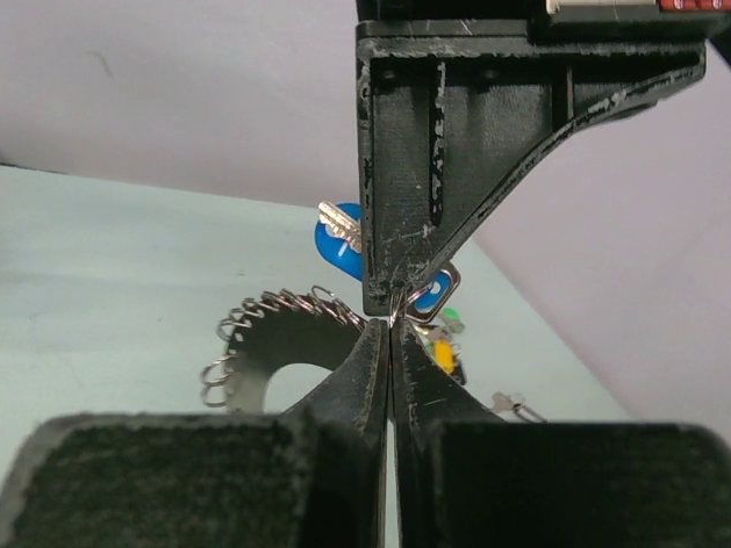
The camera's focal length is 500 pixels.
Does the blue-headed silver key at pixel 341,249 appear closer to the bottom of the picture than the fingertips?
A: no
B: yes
A
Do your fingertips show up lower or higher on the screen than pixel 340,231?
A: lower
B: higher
A
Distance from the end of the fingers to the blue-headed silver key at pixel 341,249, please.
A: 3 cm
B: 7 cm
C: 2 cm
A
